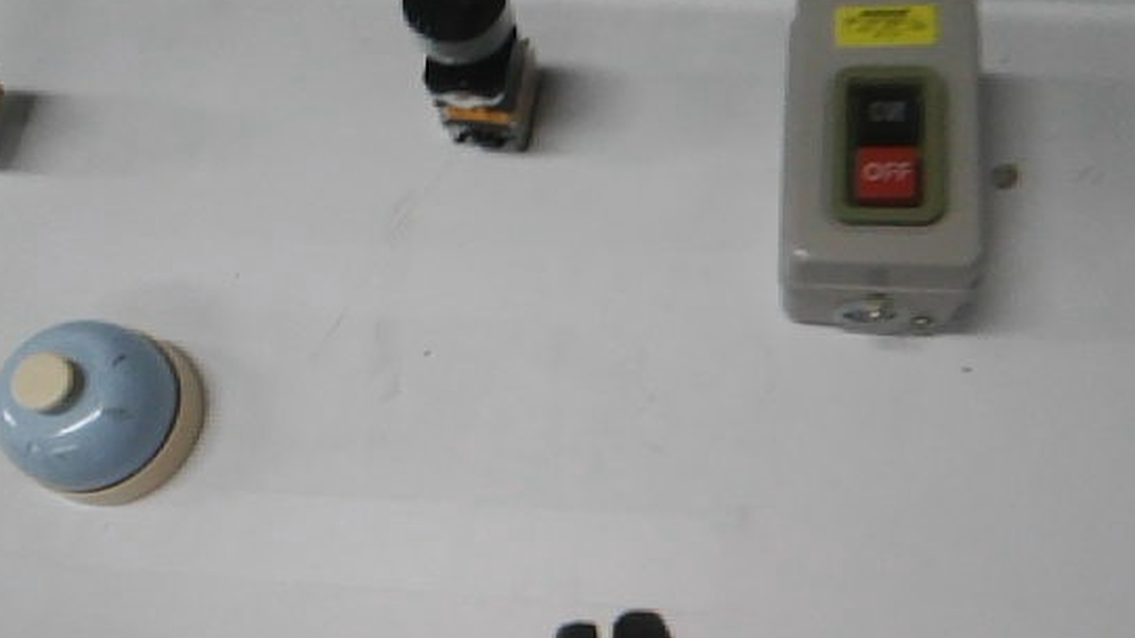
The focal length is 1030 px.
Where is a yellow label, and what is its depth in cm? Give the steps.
Pixel: (867, 26)
Opposite edges: (833, 26), (938, 26)
Size in pixels = 938 - 833 = 105 px
Actual size: about 3.2 cm
Distance from the camera = focal length * actual size / size in pixels = 1030 * 3.2 / 105 = 31.4 cm
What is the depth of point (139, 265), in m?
0.386
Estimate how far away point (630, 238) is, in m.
0.371
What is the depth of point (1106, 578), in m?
0.317
